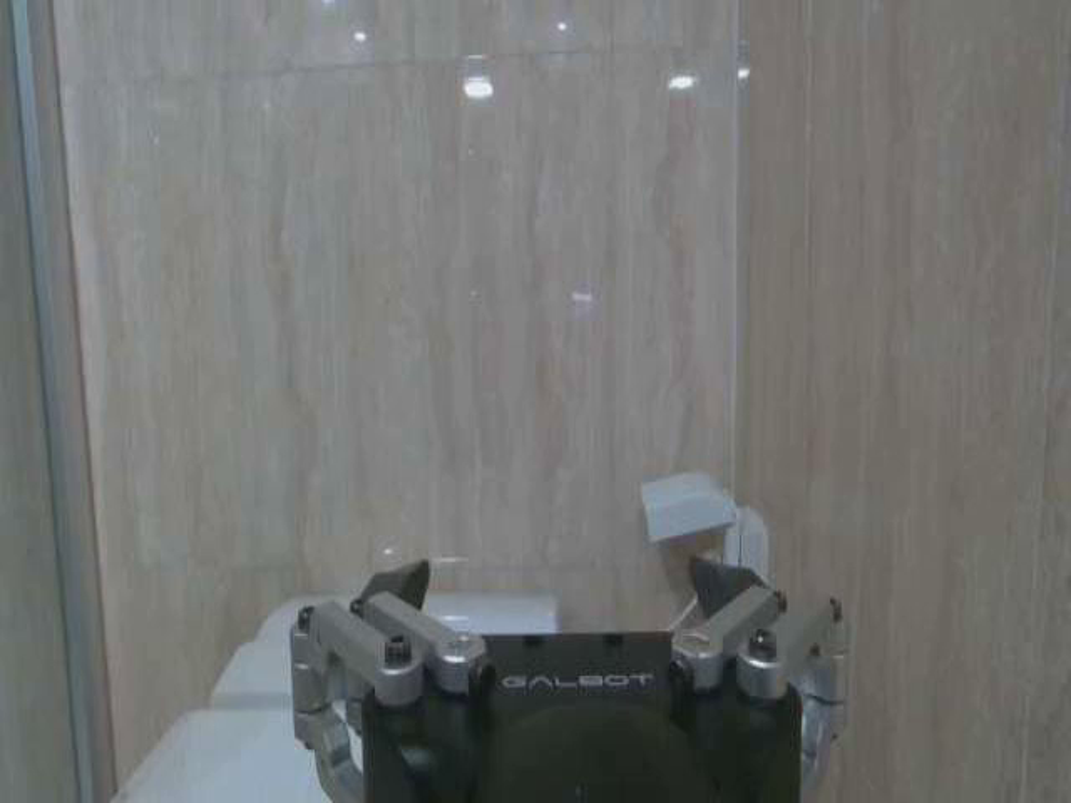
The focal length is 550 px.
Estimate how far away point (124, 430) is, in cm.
88.5
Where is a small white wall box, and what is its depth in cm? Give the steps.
Pixel: (681, 502)
Endpoints: (645, 513), (728, 495)
Apparent span = √((728 - 645)² + (513 - 495)²) = 85 px
True span ≈ 10.4 cm
Depth = focal length · true span / apparent span = 550 · 10.4 / 85 = 67.3 cm
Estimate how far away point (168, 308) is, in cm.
87.0
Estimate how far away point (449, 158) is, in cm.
81.5
